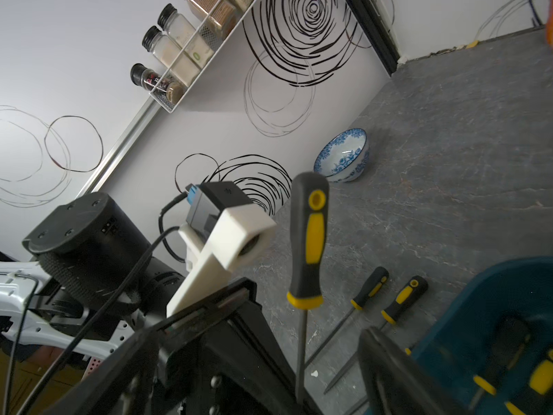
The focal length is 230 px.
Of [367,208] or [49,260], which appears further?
[367,208]

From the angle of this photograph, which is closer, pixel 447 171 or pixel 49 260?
pixel 49 260

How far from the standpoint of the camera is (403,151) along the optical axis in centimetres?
43.5

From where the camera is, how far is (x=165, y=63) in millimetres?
422

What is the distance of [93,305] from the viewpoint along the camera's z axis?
0.169 metres

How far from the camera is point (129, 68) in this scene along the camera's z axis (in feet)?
1.571

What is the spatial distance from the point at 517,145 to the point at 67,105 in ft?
2.539

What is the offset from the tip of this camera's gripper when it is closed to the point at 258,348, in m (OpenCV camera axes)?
(-0.004, 0.031, 0.049)

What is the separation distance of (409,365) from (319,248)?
48 millimetres

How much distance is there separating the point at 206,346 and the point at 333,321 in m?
0.251

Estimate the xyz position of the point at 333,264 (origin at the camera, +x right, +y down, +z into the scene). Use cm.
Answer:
(9.3, 8.8, 39.6)

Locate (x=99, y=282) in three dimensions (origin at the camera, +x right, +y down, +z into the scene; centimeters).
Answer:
(-12.9, 5.1, 15.9)

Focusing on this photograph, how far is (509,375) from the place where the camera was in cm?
19.9

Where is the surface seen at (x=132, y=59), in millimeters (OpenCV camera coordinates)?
(-313, -298, 476)

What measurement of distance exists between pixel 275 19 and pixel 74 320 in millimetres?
649

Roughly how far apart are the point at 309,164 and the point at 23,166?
70.1 cm

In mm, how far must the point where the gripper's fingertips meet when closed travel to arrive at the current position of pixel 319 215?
54

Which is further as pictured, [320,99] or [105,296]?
[320,99]

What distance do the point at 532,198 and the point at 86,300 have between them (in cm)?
42.9

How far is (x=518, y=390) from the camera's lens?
192mm

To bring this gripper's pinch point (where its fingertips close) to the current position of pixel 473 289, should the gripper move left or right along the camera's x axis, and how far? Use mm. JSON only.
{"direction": "right", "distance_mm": 161}

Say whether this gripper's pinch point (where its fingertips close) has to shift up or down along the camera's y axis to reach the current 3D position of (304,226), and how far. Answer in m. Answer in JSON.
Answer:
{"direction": "up", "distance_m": 0.043}

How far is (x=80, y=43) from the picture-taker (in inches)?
17.34

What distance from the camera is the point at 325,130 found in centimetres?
67.5

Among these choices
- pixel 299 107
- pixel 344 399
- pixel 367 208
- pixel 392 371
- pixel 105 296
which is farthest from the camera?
pixel 299 107

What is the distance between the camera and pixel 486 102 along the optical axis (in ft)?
1.229

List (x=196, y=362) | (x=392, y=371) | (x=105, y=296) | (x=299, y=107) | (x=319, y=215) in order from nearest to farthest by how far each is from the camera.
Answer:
(x=392, y=371), (x=319, y=215), (x=196, y=362), (x=105, y=296), (x=299, y=107)
